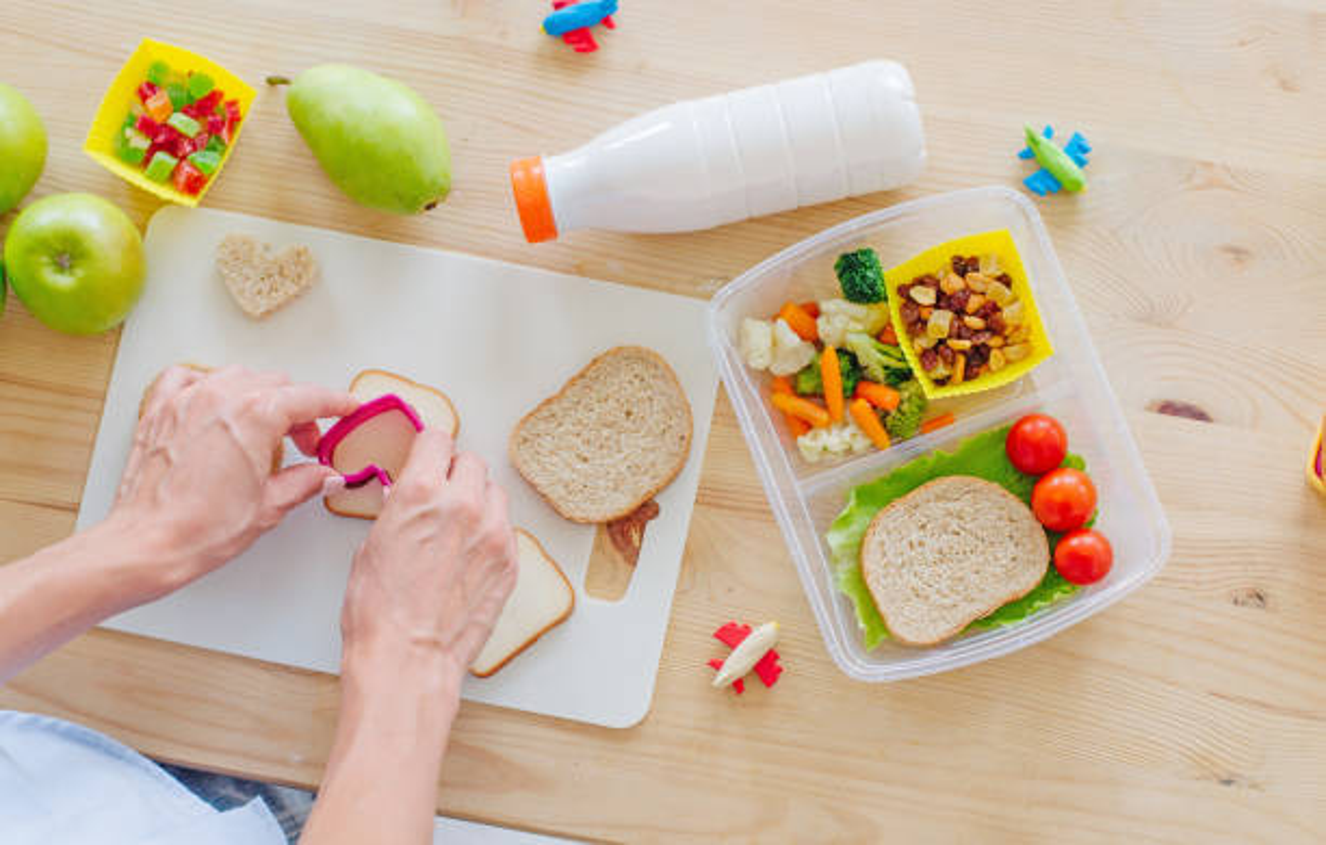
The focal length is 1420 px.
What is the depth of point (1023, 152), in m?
0.776
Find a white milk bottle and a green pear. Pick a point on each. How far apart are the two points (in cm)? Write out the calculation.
White milk bottle: pixel (733, 157), depth ~ 73.2 cm
Green pear: pixel (371, 137), depth ~ 72.4 cm
Gap across the image ~ 18.5 cm
Depth gap = 73.2 - 72.4 = 0.8 cm
Total distance = sqrt(gap across the image**2 + depth gap**2) = sqrt(18.5**2 + 0.8**2) = 18.5 cm
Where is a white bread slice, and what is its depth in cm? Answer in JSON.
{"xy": [950, 557], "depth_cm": 77.2}
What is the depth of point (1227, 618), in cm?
77.2
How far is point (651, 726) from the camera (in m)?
0.766
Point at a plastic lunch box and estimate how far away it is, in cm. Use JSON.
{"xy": [973, 412], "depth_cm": 77.5}
